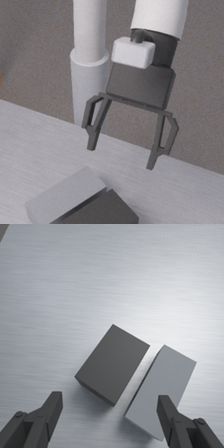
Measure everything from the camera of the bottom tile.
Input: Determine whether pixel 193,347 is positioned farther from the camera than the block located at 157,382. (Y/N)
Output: Y
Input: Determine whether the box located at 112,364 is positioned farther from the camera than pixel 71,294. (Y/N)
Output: N
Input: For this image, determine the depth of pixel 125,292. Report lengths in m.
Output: I'd say 0.356 m.
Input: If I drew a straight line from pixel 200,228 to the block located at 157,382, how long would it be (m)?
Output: Looks like 0.422 m.
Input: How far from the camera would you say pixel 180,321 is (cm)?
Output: About 33.2 cm from the camera.
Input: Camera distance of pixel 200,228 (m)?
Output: About 0.448 m.
